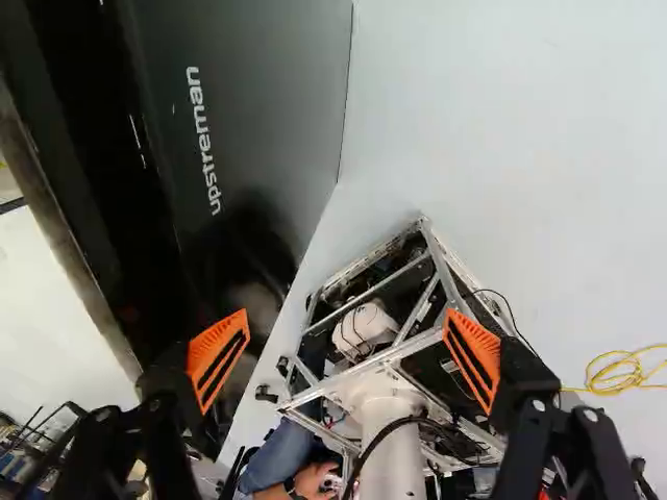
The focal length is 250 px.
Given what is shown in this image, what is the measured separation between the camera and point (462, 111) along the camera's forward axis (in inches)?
27.90

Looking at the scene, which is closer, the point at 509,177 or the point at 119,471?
the point at 119,471

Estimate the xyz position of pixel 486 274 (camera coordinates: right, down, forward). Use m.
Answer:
(0.572, 0.053, 0.989)

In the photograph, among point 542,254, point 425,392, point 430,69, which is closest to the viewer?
point 425,392

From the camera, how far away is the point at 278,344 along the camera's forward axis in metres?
1.379

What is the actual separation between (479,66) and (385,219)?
49.6 cm

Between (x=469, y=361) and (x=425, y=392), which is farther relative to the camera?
(x=425, y=392)

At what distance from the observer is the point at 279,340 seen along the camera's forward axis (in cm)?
135.6

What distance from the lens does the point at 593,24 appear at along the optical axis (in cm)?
56.7

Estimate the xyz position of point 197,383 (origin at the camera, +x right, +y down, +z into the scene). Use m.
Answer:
(-0.072, 0.061, 0.122)

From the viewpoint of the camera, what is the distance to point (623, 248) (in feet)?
2.839

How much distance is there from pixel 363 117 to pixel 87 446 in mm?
841

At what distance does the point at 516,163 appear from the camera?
76.4 cm

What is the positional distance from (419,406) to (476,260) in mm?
627

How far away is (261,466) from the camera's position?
80.8 cm

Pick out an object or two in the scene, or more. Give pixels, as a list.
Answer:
- door [261,103]

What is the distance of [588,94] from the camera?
64.7cm

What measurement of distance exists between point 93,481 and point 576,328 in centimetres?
152.3
